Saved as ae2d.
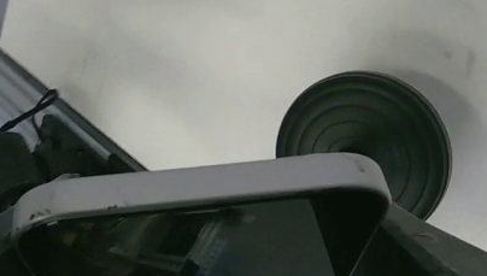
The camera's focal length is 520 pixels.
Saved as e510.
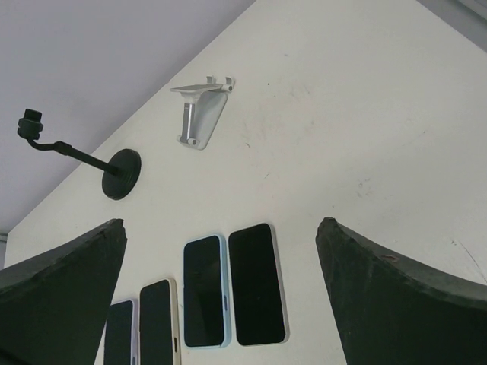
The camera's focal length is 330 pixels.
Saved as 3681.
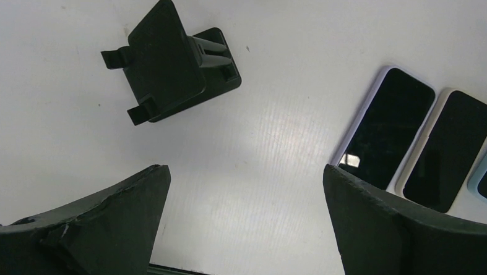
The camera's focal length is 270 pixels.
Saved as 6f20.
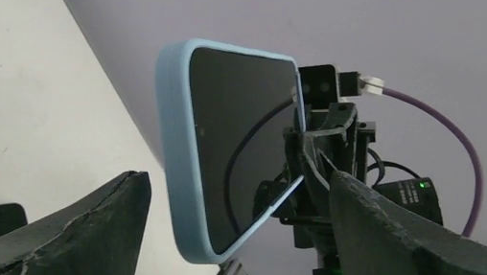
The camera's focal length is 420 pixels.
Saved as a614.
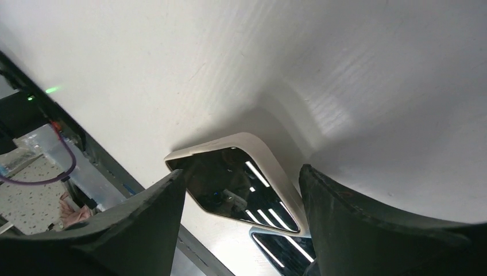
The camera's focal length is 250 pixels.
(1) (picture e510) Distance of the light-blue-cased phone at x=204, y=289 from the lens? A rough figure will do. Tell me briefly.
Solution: About 17 inches from the camera.
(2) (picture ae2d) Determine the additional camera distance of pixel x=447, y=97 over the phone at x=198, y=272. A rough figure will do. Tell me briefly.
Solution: 11 inches behind.
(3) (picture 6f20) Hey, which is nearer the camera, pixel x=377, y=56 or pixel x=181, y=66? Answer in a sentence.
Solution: That's pixel x=181, y=66.
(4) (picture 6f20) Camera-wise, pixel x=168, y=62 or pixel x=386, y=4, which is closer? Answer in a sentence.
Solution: Pixel x=168, y=62 is closer to the camera.
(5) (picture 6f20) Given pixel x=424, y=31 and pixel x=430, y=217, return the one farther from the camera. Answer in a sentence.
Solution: Pixel x=424, y=31 is further away.
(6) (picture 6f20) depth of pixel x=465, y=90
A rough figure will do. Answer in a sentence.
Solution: That's 26 inches.
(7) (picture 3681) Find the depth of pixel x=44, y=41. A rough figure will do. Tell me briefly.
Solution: 11 inches, roughly.
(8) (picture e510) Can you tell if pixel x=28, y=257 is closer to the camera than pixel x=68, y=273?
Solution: no
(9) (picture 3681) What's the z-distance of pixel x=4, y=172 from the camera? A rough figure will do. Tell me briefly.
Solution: Roughly 12 inches.
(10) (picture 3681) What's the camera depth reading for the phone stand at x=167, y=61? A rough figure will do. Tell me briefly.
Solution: Roughly 8 inches from the viewpoint.
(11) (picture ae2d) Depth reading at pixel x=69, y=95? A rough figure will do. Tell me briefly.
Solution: 26 inches or so.
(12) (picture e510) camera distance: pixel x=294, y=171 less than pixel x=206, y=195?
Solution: yes
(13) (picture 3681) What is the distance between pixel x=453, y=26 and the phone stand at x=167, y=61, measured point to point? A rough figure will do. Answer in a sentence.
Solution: I'd say 14 inches.
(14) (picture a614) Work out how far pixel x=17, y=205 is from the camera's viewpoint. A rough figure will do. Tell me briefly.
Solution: Roughly 81 inches from the viewpoint.
